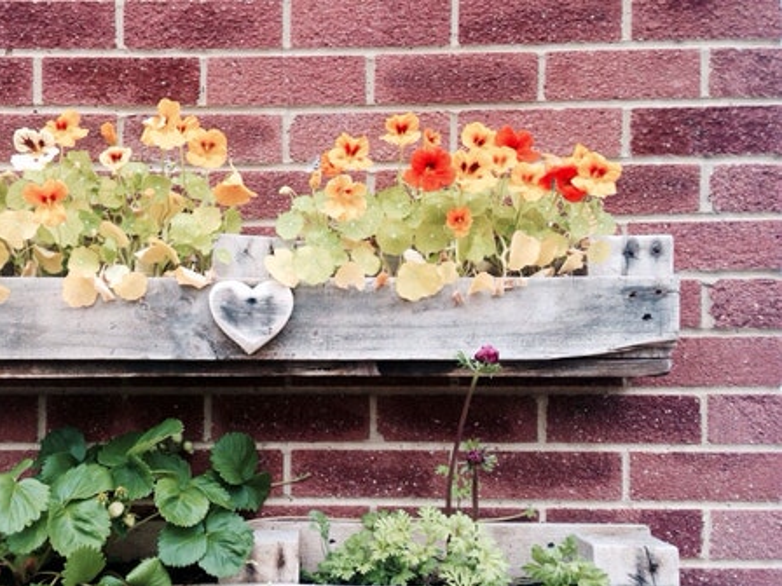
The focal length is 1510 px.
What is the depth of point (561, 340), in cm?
187.0
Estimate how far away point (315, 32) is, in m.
2.103
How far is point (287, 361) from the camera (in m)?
1.885
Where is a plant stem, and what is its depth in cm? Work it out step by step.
Location: (458, 445)
Edge pixels: (444, 511), (475, 374)
Size in the image = √((475 − 444)² + (511 − 374)²) = 140 px
True size ≈ 18.4 cm
Distance = focal length × true size / size in the image = 1510 × 18.4 / 140 = 198.5 cm
